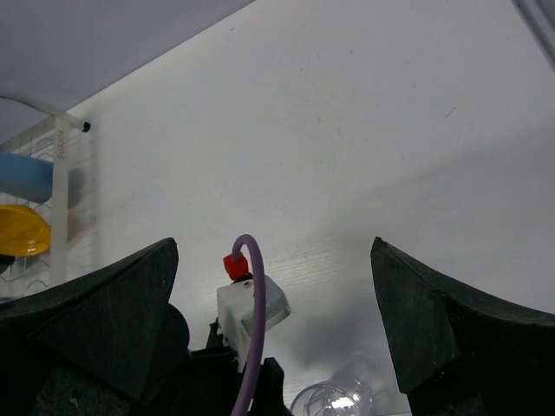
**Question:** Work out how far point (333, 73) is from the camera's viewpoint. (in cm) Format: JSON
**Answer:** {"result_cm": 53.2}

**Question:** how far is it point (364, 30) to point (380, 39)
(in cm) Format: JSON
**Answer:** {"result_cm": 3.2}

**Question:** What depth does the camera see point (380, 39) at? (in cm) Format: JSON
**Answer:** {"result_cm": 51.3}

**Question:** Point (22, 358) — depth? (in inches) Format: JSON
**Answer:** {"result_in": 2.5}

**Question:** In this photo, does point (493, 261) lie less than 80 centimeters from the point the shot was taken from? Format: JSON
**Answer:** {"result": true}

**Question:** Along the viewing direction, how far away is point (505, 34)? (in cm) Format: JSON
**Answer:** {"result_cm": 44.3}

